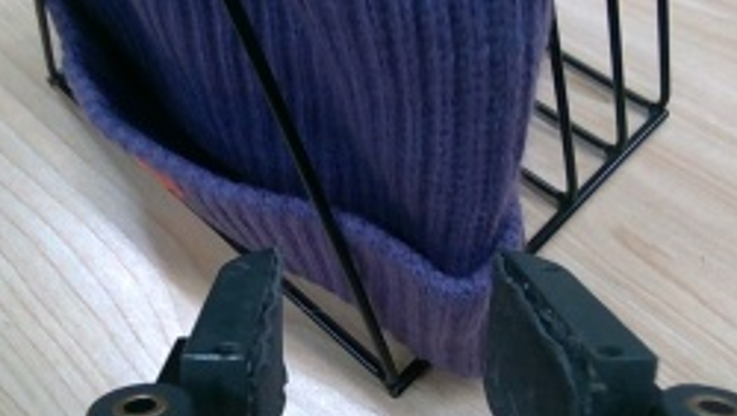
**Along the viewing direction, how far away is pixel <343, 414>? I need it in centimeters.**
18.6 cm

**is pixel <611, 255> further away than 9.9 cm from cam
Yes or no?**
yes

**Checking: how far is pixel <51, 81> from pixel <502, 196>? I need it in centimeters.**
20.5 cm

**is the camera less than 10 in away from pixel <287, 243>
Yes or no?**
yes

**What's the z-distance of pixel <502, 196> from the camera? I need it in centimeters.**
13.9 cm

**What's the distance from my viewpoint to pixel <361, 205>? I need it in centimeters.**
15.7 cm

